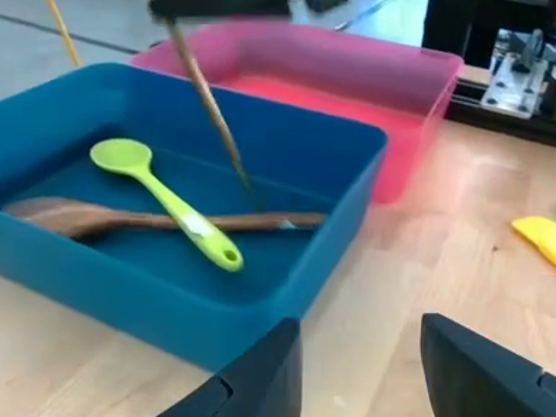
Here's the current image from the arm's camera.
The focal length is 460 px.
Query: Is the gripper going to be short of the blue tray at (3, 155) even after moving 0.1 m in the direction it points?
Result: Yes
Query: Along the approach direction, how far is the lime-green plastic spoon at (120, 154) past the fingertips? No need to be exact.
Result: Around 0.27 m
Query: Is the lime-green plastic spoon at (120, 154) positioned to the left or right of the gripper in this frame?
Result: Left
Query: you're the gripper. is the wooden spoon at (76, 218) less than 0.2 m from your fingertips?
Result: No
Query: The gripper must shift which way to line up with the blue tray, left or right?
Result: Left
